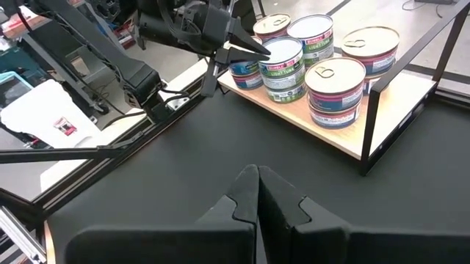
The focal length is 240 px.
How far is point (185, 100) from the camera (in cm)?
63.1
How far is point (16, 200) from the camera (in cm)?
48.7
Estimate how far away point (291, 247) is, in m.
0.061
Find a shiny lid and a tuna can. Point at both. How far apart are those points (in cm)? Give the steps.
Shiny lid: pixel (335, 75), depth ≈ 35.8 cm
Tuna can: pixel (371, 42), depth ≈ 38.2 cm
Gap across the image ≈ 9.1 cm
Depth gap = 38.2 − 35.8 = 2.4 cm
Distance = √(gap across the image² + depth gap²) = √(9.1² + 2.4²) = 9.4 cm
